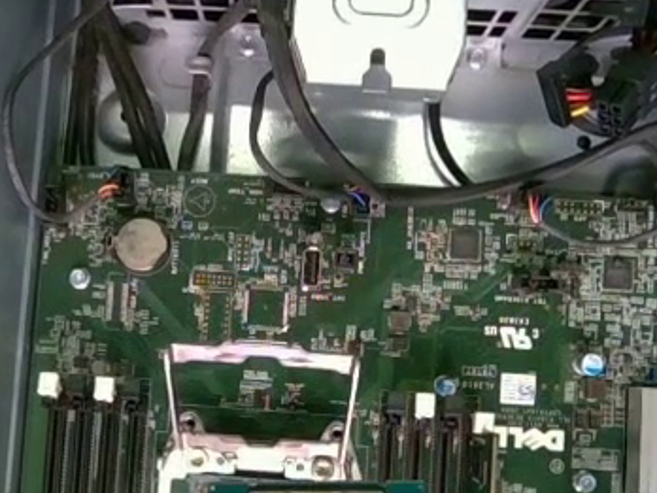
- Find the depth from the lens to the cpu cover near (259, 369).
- 28.0 centimetres
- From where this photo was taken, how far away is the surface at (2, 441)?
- 25.9 centimetres
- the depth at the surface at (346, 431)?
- 27.5 centimetres
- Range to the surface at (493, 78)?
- 31.1 centimetres
